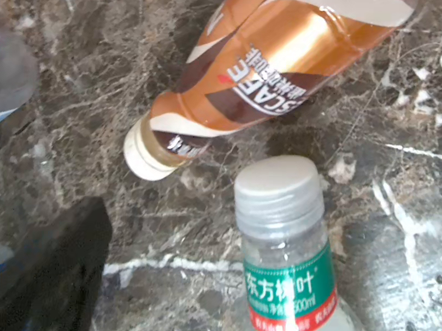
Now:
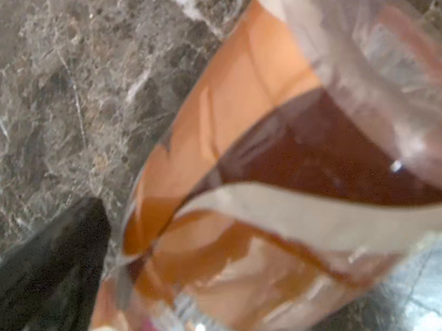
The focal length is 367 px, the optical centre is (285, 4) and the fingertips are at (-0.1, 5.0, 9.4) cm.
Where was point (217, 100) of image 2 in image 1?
out of view
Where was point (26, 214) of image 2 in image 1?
[75, 71]
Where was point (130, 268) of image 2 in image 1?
[203, 57]
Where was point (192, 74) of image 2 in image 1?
out of view
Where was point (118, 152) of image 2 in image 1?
[167, 29]
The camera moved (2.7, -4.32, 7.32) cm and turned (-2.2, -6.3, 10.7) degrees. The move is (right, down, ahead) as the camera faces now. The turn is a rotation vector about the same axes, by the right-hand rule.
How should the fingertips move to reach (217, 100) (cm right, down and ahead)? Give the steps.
In image 1: out of view, so can't triangulate
Depth ≈ 7.0 cm
Right of the camera = (x - centre x) · depth / focal length = (217 - 285) · 7.0 / 367 = -1.3 cm
Down from the camera = (y - centre y) · depth / focal length = (100 - 4) · 7.0 / 367 = 1.8 cm
Offset = (right, down, depth) - fingertips = (-1.3, 1.8, 7.0) - (-0.1, 5.0, 9.4) = (-1.2, -3.2, -2.4) cm
Is that point where the fingertips would close? no
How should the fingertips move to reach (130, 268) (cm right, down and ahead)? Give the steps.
In image 1: (203, 57)
Lens distortion: small
Corrected for the turn = (203, 57) rotated by (2.2, 6.3, -10.7) degrees = (254, 52)
Parallax in y = 52 - 268 = -216 px
Pixels from centre = 52 - 4 = 48 px
Depth = (focal length · move down - pixels from centre · move ahead) / parallax = (367 · (-4.32) - 48 · 7.32) / (-216) = (-1585.44 - 351.36) / (-216) = -1936.8 / (-216) = 9.0 cm
Right of the camera ≈ -3.8 cm
Down from the camera ≈ 6.1 cm
Offset = (right, down, depth) - fingertips = (-3.8, 6.1, 9.0) - (-0.1, 5.0, 9.4) = (-3.7, 1.1, -0.4) cm
Is that point where the fingertips would close? maybe
